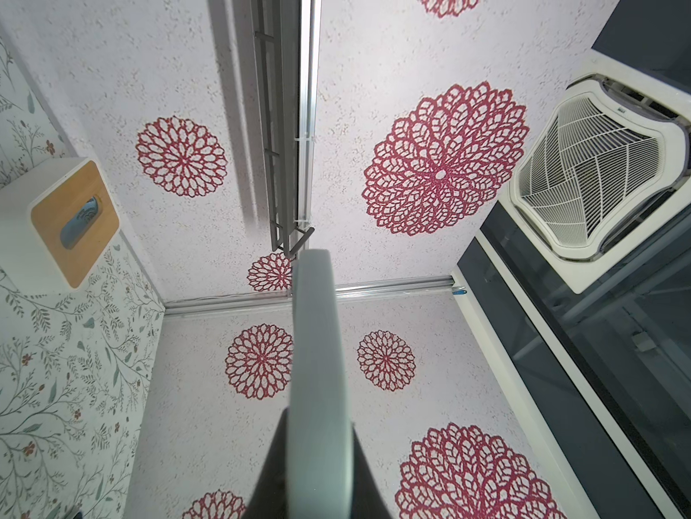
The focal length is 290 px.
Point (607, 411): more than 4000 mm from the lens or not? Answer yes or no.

no

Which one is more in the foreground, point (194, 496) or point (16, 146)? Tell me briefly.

Closer: point (16, 146)

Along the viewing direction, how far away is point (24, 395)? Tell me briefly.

329 mm or so.

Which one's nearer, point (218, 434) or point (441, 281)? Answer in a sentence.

Point (218, 434) is nearer.

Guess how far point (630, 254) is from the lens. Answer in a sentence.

The depth is 1692 mm.

